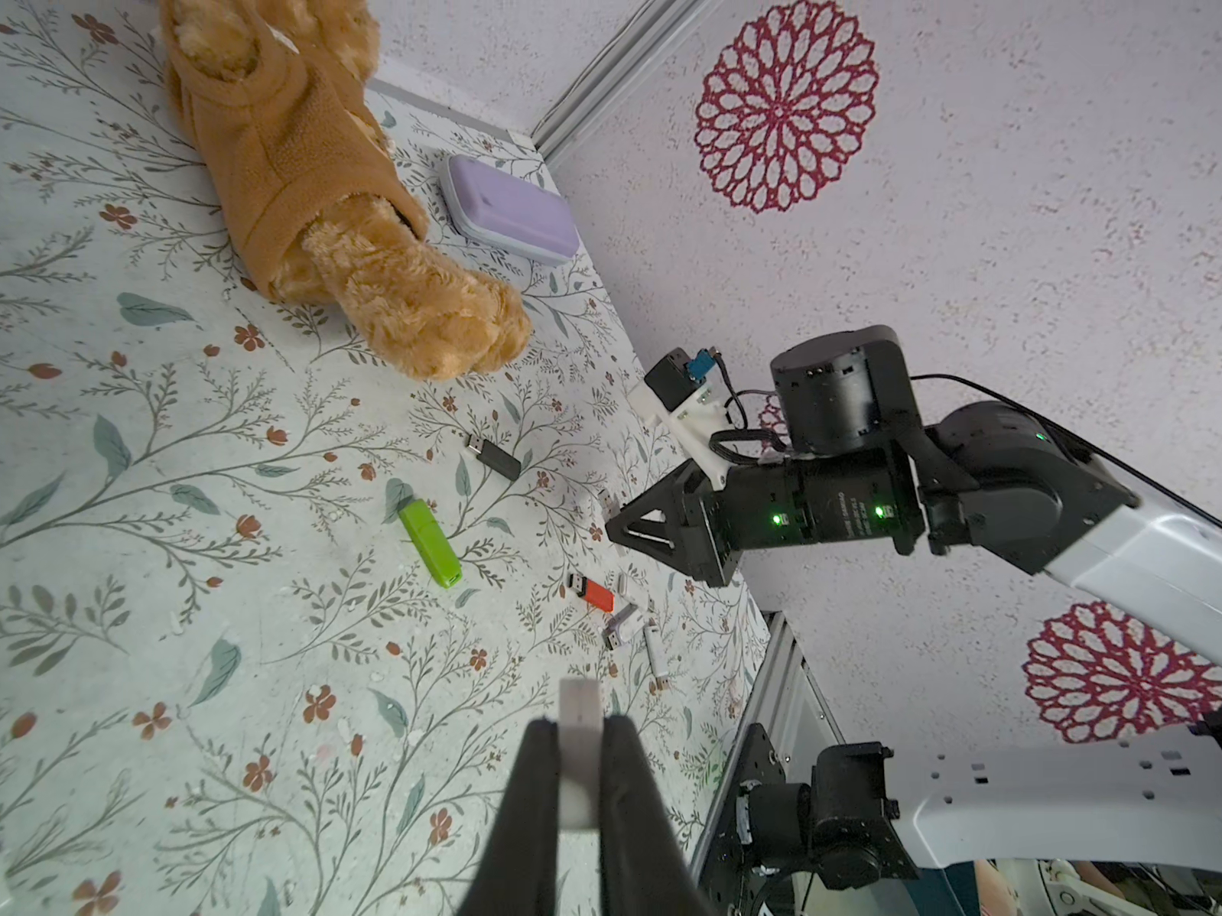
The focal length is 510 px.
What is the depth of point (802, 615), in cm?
78.1
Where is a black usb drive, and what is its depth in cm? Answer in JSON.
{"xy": [487, 449], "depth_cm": 43.1}
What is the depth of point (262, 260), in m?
0.296
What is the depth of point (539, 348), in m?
0.552
